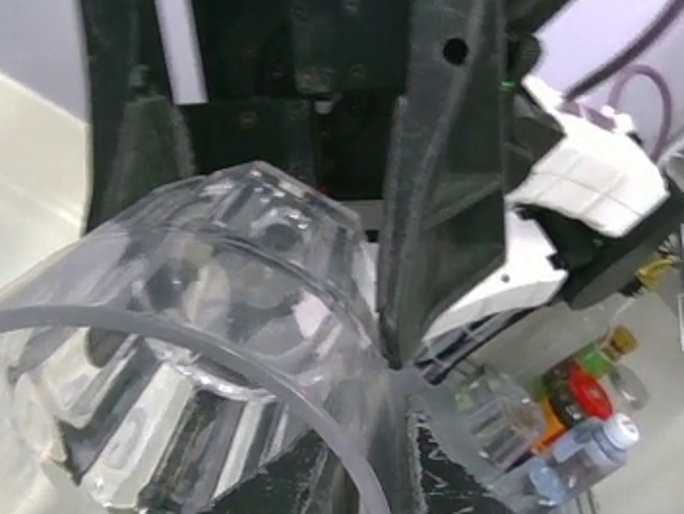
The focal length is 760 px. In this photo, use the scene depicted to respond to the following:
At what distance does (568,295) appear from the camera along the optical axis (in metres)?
0.573

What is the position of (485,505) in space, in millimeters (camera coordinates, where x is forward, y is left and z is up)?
(87, -17, -29)

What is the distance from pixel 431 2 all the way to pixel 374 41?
0.097 feet

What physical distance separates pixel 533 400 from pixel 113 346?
731 mm

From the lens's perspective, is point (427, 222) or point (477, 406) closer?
point (427, 222)

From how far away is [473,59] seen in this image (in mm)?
188

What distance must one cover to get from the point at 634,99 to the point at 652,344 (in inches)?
12.15

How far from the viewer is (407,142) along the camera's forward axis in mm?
179

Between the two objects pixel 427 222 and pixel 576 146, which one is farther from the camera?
pixel 576 146

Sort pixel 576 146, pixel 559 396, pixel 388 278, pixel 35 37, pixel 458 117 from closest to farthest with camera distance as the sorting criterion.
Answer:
pixel 388 278 < pixel 458 117 < pixel 576 146 < pixel 35 37 < pixel 559 396

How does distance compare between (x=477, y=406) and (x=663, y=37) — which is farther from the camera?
(x=477, y=406)

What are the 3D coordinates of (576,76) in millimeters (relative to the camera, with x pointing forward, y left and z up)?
(745, -232, 178)

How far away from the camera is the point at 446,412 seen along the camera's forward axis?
2.746ft

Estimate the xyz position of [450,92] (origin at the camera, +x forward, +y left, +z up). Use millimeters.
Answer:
(184, -26, 39)

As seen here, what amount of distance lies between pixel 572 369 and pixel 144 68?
0.708m

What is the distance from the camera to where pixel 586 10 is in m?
0.710

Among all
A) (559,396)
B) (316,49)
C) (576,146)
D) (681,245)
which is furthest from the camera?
(559,396)

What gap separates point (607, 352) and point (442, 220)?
2.307 ft

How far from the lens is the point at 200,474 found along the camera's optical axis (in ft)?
0.521

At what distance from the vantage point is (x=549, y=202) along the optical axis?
47.2 cm

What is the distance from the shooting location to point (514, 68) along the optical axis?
0.319 metres

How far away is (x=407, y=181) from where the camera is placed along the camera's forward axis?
0.570 feet
